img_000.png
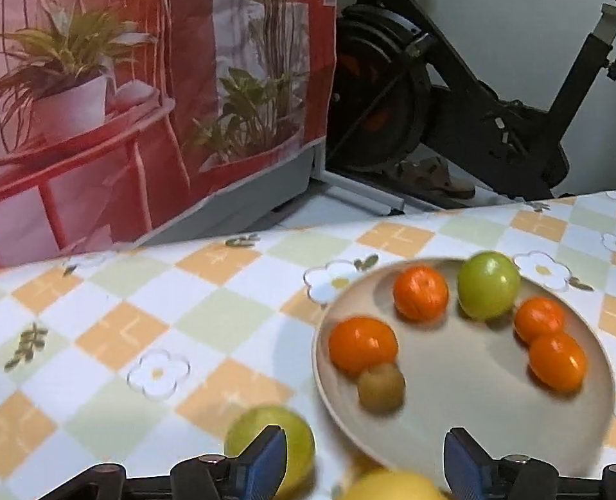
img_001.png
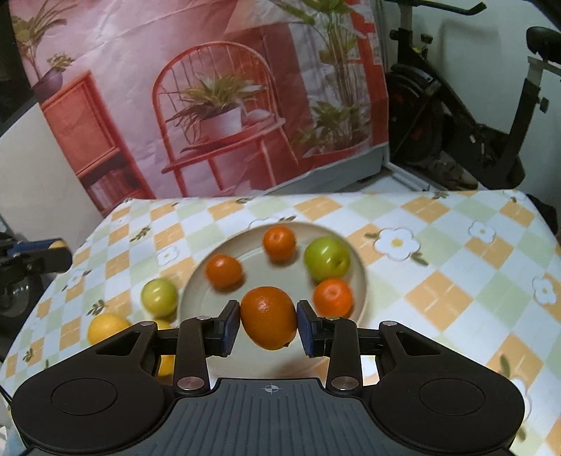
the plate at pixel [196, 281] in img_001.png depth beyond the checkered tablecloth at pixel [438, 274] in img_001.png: 2.6 inches.
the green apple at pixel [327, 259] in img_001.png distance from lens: 9.6 inches.
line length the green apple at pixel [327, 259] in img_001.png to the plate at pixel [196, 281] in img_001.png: 6.1 inches.
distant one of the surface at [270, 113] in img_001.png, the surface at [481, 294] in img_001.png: The surface at [270, 113] in img_001.png.
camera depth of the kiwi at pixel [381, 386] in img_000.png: 10.6 inches.
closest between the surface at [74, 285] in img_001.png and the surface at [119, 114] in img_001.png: The surface at [74, 285] in img_001.png.
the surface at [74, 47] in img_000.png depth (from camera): 26.1 inches.
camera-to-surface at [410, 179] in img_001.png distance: 43.7 inches.
